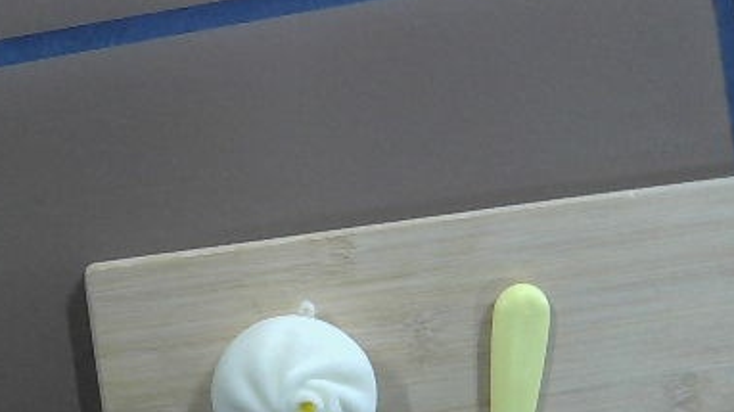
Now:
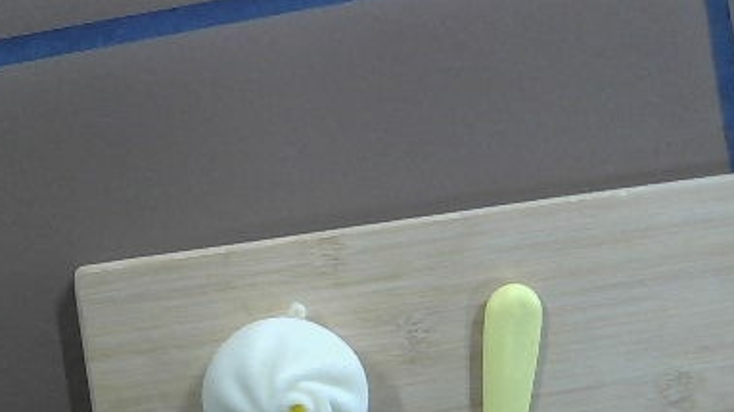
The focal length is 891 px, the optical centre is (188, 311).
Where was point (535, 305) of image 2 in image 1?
[543, 305]
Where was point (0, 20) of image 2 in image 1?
[13, 18]
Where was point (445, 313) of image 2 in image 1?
[453, 312]
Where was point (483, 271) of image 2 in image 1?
[492, 270]
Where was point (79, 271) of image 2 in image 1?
[90, 268]
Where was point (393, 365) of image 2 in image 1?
[401, 363]
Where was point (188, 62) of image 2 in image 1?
[199, 61]
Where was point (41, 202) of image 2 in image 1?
[52, 199]
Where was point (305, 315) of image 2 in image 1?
[315, 313]
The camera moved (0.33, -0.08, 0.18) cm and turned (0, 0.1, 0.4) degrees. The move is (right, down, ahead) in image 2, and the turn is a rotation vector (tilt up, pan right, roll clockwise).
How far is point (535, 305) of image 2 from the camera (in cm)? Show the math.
Same point in image 1: (543, 305)
Lens distortion: small
With the camera's turn undone = (543, 305) rotated by (0, -0.1, -0.4) degrees = (541, 303)
Parallax in x = 541 - 535 = 6 px, too small to triangulate
Depth by eye ≈ 33.5 cm
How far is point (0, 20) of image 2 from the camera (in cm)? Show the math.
Same point in image 1: (13, 18)
Lens distortion: small
With the camera's turn undone = (13, 18) rotated by (0, -0.1, -0.4) degrees = (9, 19)
Parallax in x = 9 - 0 = 9 px, too small to triangulate
Depth by eye ≈ 33.6 cm
